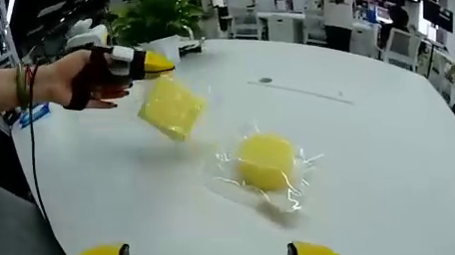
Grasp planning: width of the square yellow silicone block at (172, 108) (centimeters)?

8.6 centimeters

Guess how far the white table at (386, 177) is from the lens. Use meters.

0.245 meters

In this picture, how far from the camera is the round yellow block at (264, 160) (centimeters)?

27.1 centimeters

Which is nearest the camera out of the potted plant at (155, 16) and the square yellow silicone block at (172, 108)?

the square yellow silicone block

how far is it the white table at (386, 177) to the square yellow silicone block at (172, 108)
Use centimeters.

36.3 centimeters

